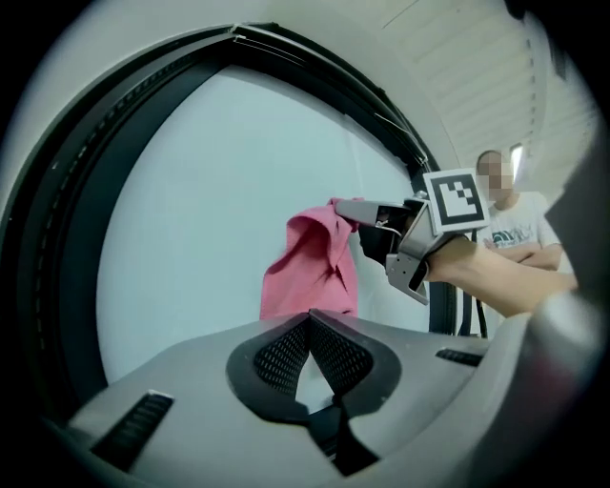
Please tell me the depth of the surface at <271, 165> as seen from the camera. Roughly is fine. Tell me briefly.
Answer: Close to 20 cm.
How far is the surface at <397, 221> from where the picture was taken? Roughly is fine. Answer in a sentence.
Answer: The camera is 16 cm from the surface at <397, 221>.
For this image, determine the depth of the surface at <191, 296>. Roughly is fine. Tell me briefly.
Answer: 12 cm or so.
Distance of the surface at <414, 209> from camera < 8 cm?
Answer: no
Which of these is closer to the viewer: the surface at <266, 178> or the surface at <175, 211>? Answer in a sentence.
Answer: The surface at <175, 211> is nearer the lens.
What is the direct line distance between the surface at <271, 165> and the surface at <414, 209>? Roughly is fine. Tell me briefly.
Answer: About 20 cm.
